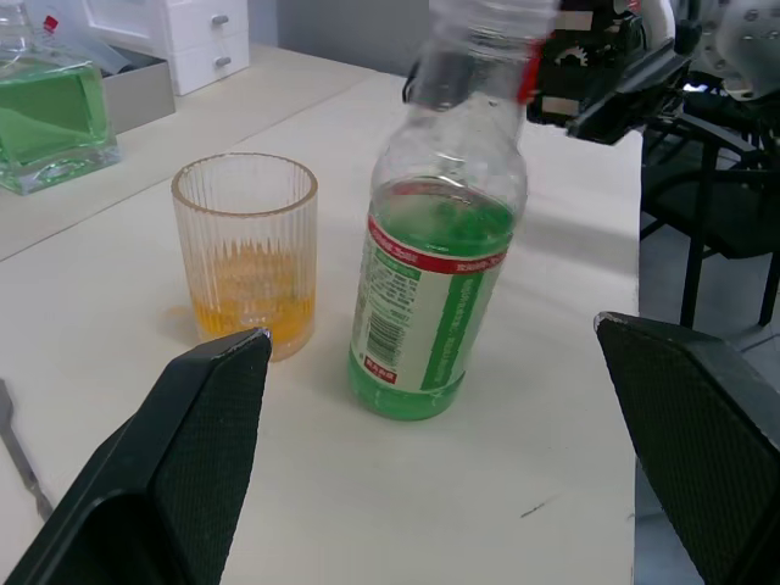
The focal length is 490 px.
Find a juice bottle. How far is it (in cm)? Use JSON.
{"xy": [447, 183], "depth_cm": 17.7}
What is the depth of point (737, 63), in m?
0.290
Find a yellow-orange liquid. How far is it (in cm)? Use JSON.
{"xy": [280, 305], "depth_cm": 25.5}
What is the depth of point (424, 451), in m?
0.241
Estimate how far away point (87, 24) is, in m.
0.550
